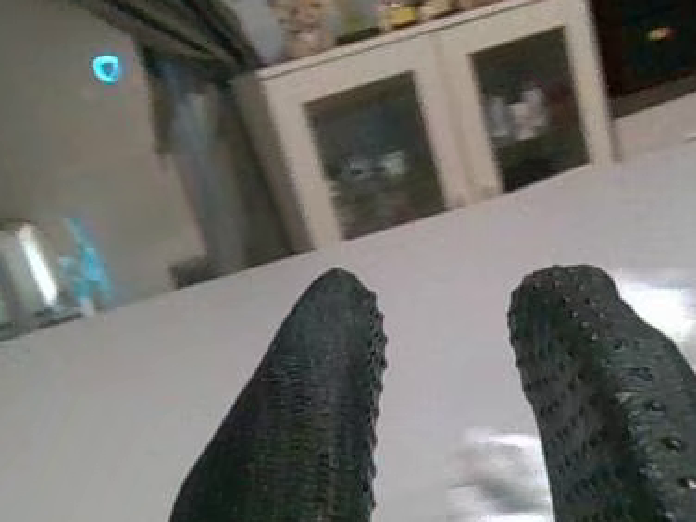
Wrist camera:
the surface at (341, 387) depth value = 0.075 meters.
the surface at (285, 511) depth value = 0.061 meters.
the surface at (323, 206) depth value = 1.275 meters.
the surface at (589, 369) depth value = 0.073 meters.
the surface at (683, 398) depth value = 0.067 meters.
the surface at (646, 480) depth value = 0.060 meters.
